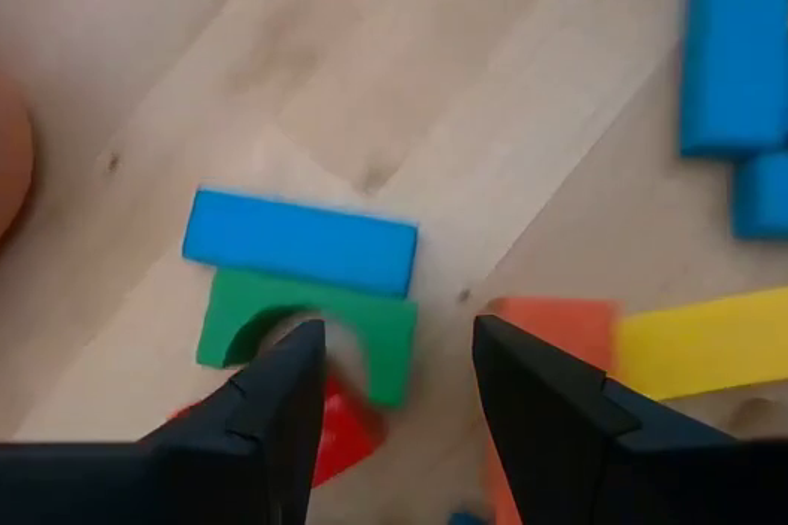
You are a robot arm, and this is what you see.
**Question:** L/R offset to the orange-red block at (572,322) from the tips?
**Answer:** 4.8 cm to the right

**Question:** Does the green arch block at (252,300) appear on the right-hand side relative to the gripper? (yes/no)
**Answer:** no

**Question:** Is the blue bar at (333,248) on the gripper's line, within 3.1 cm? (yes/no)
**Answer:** yes

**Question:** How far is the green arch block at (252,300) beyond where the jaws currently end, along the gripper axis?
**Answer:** about 3.2 cm

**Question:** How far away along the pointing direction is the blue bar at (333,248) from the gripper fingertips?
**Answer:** about 4.7 cm

